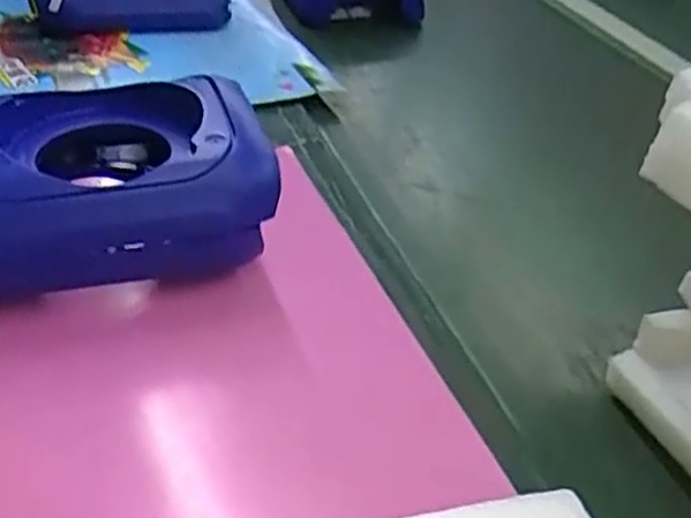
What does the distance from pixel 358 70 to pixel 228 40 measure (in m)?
0.199

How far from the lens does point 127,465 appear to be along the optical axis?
1.939 feet

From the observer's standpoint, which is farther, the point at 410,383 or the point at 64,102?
the point at 64,102

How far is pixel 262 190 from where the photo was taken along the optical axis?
0.549 meters

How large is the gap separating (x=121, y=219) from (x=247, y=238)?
3.50 inches

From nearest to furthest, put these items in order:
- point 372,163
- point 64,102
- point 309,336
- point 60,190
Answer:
1. point 60,190
2. point 309,336
3. point 64,102
4. point 372,163

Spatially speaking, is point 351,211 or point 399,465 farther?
point 351,211

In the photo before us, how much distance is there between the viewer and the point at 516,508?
0.401 m

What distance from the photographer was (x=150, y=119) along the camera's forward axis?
2.022ft

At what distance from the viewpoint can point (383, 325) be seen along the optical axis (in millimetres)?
558

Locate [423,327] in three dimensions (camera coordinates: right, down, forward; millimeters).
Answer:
(58, 51, 591)

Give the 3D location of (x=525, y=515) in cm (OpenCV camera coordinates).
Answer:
(9.0, 12.8, 39.9)

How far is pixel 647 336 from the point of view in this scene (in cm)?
56.7

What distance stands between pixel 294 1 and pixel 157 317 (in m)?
0.870

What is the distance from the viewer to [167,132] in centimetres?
59.6

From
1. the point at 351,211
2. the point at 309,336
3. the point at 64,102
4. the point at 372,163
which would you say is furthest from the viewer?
the point at 372,163

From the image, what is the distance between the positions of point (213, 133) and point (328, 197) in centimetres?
18.2

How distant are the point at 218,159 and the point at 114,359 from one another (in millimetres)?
171

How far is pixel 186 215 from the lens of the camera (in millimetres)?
524

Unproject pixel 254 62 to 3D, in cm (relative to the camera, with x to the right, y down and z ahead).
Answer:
(-11.7, -25.0, 99.9)

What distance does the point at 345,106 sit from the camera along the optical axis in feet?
2.848

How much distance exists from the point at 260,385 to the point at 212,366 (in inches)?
1.49

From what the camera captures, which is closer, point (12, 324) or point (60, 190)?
point (60, 190)
